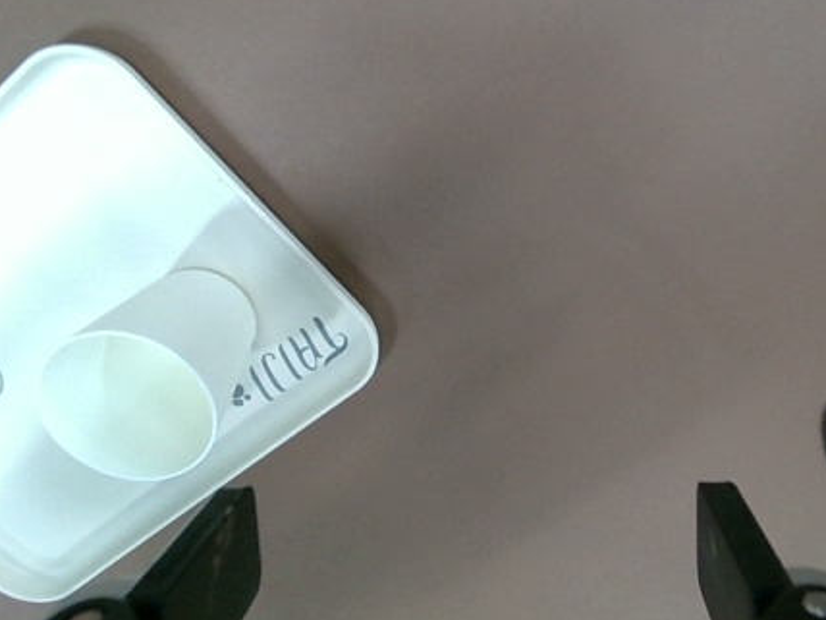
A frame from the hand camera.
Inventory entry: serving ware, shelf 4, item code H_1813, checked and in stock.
Input: Suppose you drive the end effector forward by 5 in. Would you still come up short of the tray located at (x=20, y=201)?
Output: Yes.
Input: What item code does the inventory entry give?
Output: The item code in the entry is H_1813.
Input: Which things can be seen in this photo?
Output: A white cup, a pale tray with lettering on it, a plain brownish-grey surface and the black fingers of a gripper are in view.
Input: Relative to the gripper's current aim, how far over and up or down is the tray located at (x=20, y=201) in inches? Round it.
Output: left 9; up 2
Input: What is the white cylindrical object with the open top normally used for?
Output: It is a cup, normally used for holding drinks.
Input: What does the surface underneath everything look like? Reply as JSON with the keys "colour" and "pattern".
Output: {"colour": "brownish grey", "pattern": "plain"}
